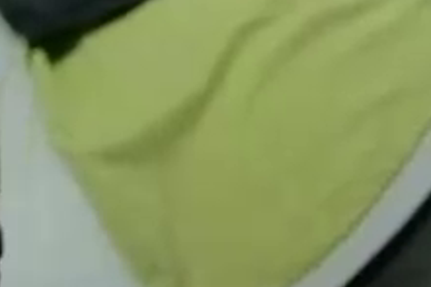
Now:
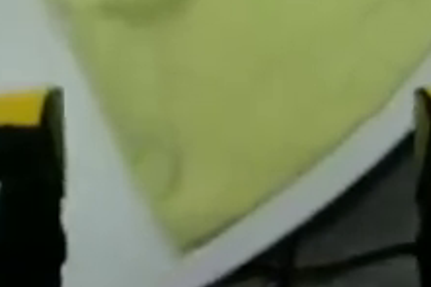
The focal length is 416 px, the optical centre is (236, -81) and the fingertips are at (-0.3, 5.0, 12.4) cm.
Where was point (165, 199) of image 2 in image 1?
out of view
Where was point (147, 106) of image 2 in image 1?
[153, 236]
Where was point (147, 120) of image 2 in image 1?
[154, 248]
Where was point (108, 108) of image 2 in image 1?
[118, 242]
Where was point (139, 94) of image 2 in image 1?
[144, 227]
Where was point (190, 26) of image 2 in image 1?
[186, 159]
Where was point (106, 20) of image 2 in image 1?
[109, 166]
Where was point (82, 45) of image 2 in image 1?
[88, 189]
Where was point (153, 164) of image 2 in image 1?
[162, 284]
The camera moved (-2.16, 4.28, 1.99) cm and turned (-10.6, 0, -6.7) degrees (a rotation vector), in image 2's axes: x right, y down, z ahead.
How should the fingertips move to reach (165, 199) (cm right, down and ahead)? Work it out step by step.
In image 1: out of view, so can't triangulate
Estimated depth ≈ 16.6 cm
Right of the camera ≈ -3.4 cm
Down from the camera ≈ 13.6 cm
Offset = (right, down, depth) - fingertips = (-3.4, 13.6, 16.6) - (-0.3, 5.0, 12.4) = (-3.1, 8.6, 4.2) cm
Would the fingertips close on that exact spot? no
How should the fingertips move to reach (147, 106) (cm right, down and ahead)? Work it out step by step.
In image 1: (153, 236)
Lens distortion: too large to triangulate
Estimated depth ≈ 19.6 cm
Right of the camera ≈ -4.6 cm
Down from the camera ≈ 9.7 cm
Offset = (right, down, depth) - fingertips = (-4.6, 9.7, 19.6) - (-0.3, 5.0, 12.4) = (-4.3, 4.7, 7.2) cm
Would the fingertips close on that exact spot? no
